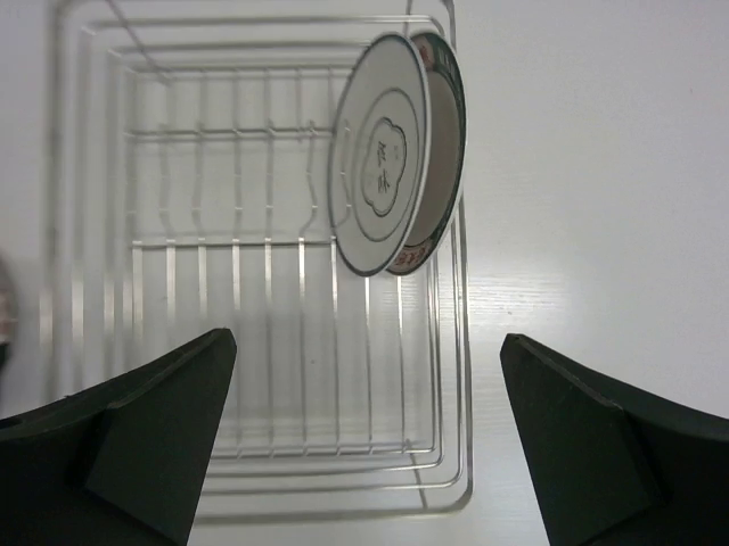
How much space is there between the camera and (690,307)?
441mm

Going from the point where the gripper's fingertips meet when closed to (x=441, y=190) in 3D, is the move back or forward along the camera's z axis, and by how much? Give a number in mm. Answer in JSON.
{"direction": "forward", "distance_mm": 142}

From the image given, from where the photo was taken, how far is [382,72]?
33.8 cm

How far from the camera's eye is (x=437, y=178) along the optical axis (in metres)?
0.290

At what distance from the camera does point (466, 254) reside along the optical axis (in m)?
0.442

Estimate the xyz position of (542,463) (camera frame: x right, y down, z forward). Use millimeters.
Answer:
(44, 48, 115)

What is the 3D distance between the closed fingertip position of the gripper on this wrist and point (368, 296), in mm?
287

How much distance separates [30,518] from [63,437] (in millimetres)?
11

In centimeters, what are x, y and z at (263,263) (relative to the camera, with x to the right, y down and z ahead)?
(-10.7, -1.5, 43.9)

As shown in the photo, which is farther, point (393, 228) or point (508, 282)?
point (508, 282)

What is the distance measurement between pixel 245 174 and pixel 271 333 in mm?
160

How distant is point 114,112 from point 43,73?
8.3 centimetres

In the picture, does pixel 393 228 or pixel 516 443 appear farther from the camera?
pixel 516 443

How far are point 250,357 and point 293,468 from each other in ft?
0.371

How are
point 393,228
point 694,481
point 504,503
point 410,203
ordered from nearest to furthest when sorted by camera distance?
point 694,481 → point 410,203 → point 393,228 → point 504,503

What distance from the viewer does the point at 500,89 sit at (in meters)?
0.454

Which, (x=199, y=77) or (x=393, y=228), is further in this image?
(x=199, y=77)

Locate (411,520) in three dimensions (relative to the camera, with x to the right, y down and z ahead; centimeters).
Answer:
(3.7, 23.0, 42.3)

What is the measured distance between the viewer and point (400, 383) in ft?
1.416

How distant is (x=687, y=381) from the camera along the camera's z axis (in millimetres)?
436

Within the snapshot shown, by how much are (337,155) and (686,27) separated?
389 mm

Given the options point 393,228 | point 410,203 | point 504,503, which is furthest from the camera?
point 504,503

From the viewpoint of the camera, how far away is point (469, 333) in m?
0.436

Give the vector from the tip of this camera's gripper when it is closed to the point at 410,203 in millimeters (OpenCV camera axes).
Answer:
(28, -72, 149)

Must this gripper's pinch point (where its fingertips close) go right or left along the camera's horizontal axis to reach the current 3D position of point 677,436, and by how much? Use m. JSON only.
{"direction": "right", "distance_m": 0.048}

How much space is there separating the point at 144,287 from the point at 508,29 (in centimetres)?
45.2

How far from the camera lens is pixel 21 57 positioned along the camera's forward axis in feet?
1.472
